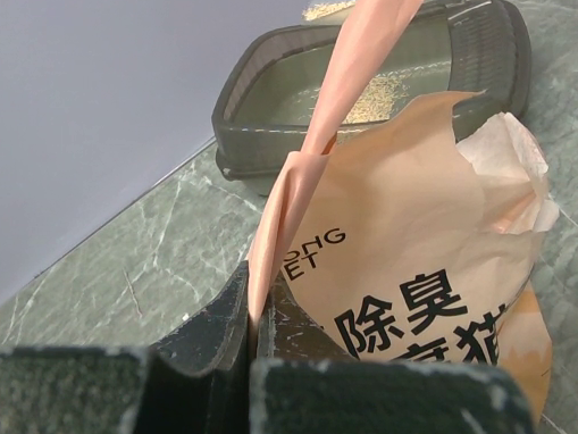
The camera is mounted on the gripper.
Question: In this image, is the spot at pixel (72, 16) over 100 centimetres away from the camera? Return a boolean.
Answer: False

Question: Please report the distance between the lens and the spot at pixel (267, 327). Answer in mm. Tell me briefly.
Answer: The range from the camera to the spot at pixel (267, 327) is 91 millimetres.

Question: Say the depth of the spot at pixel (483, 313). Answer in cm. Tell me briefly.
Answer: Looking through the camera, the spot at pixel (483, 313) is about 17.5 centimetres away.

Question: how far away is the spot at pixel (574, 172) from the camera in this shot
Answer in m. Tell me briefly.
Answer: The depth of the spot at pixel (574, 172) is 0.410 metres.

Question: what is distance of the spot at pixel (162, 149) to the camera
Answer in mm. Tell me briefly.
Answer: From the lens, the spot at pixel (162, 149) is about 712 millimetres away.

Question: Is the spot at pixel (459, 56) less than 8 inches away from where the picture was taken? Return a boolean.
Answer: False

